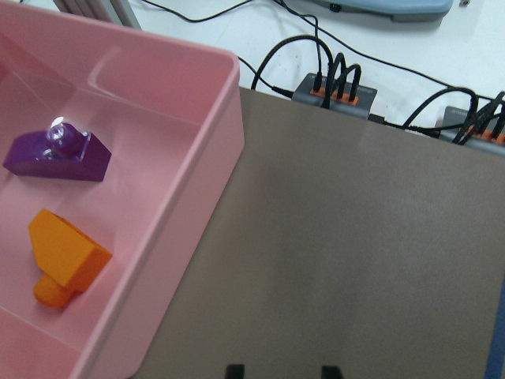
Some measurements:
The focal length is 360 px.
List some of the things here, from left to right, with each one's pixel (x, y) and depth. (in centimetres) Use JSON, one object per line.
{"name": "purple plastic block", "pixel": [61, 151], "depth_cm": 30.2}
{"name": "orange plastic block", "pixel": [70, 260], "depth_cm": 28.3}
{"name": "pink plastic bin", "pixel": [167, 111], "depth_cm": 36.1}
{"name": "black cable", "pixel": [339, 61], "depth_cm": 38.0}
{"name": "black cable", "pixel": [342, 80], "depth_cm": 39.4}
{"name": "orange plastic block", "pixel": [345, 98], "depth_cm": 44.4}
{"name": "black cable", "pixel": [435, 133], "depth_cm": 41.1}
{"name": "black cable", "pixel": [473, 106], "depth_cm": 38.4}

